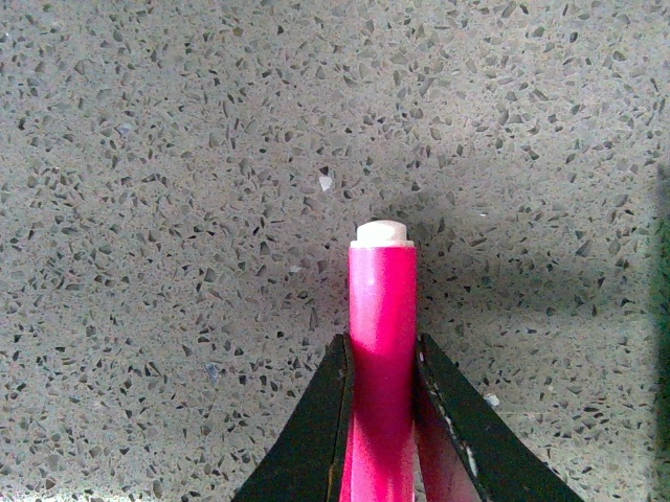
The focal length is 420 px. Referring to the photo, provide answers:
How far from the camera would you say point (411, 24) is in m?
0.101

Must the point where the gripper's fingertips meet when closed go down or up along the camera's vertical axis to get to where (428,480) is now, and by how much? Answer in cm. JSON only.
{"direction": "down", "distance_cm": 1.7}

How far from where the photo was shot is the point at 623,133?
100mm

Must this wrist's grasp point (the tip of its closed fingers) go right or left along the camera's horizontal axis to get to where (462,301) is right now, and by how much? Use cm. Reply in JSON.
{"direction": "right", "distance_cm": 2.3}

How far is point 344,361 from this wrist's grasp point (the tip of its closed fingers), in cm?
1.3

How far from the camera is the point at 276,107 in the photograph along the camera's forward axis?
0.103m

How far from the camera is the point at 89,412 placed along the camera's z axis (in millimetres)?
106

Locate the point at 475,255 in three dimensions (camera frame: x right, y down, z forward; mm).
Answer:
(34, 0, 101)

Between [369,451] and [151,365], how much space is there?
0.191ft

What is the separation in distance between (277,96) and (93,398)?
0.090 metres

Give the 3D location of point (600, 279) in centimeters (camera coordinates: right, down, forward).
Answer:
(6.4, 0.6, 10.0)

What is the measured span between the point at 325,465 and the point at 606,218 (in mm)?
87

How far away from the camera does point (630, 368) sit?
100 millimetres

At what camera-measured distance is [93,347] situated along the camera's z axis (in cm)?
10.6

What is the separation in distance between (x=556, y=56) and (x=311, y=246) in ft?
0.247

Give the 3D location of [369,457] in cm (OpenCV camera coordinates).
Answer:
(0.7, 4.2, 8.7)

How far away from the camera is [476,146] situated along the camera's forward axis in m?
0.101

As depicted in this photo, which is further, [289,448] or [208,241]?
[208,241]

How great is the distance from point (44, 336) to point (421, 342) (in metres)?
0.095

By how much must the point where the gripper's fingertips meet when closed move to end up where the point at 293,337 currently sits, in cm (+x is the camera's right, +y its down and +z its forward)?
(-1.8, -0.2, 0.3)

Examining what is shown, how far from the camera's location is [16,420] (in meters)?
0.107

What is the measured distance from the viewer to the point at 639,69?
99 millimetres

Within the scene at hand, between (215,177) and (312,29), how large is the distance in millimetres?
44

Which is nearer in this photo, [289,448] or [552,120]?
[289,448]
